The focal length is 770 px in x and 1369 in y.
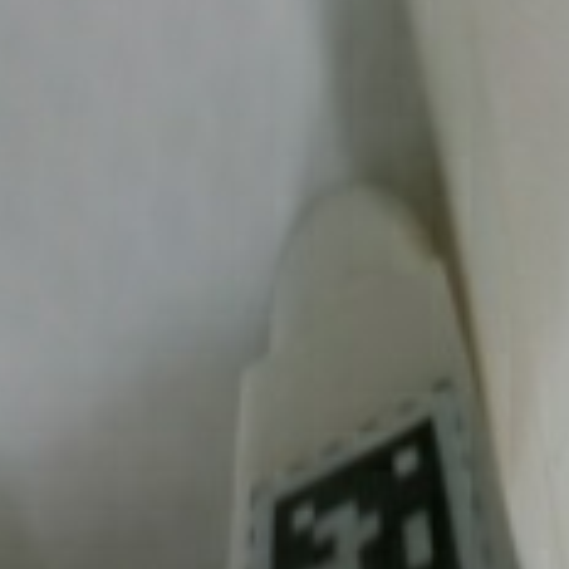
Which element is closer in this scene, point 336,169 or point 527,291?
point 527,291

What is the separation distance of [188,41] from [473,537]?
0.075 meters

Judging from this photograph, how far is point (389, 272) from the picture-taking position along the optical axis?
11.6cm

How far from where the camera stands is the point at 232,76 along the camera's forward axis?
0.133 m

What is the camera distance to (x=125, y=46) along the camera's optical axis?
132 millimetres

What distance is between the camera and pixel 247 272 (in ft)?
0.458

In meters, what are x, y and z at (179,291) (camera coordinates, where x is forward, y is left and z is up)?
(0.141, 0.019, -0.001)

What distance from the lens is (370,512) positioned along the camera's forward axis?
0.085m

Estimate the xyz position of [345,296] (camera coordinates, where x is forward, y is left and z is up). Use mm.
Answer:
(114, -9, -1)

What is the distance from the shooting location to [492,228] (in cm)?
11.0

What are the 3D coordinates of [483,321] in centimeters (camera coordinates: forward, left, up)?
(11.3, -3.0, -0.3)

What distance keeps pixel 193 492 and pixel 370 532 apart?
7.1 cm

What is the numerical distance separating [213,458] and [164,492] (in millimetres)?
10

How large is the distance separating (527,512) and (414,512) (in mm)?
46

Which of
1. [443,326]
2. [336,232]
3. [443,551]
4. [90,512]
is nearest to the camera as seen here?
[443,551]

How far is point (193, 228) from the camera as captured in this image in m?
0.138

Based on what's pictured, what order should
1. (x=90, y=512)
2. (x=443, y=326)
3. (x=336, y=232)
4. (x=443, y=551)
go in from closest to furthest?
(x=443, y=551), (x=443, y=326), (x=336, y=232), (x=90, y=512)

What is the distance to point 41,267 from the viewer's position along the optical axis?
0.140 m

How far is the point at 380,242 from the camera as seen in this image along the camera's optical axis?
12.4 cm

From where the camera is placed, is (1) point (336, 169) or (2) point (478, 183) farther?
(1) point (336, 169)

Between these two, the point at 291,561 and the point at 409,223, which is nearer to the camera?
the point at 291,561

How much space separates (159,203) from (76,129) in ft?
0.050
